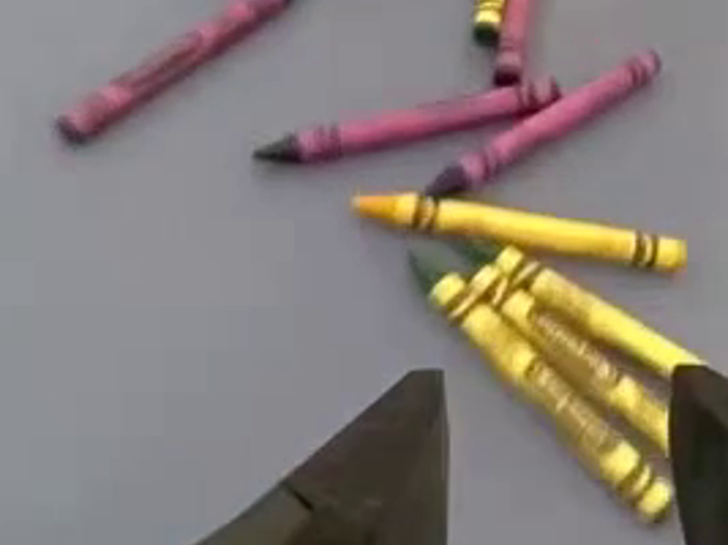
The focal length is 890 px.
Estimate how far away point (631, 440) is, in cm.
21.6
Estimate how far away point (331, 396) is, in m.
0.215
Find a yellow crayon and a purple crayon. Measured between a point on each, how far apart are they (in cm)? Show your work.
Yellow crayon: at (587, 241), depth ≈ 24.0 cm
Purple crayon: at (612, 85), depth ≈ 27.1 cm
Gap across the image ≈ 5.0 cm
Depth gap = 27.1 - 24.0 = 3.1 cm
Straight-line distance = sqrt(gap across the image^2 + depth gap^2) = sqrt(5.0^2 + 3.1^2) = 5.9 cm
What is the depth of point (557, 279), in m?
0.233
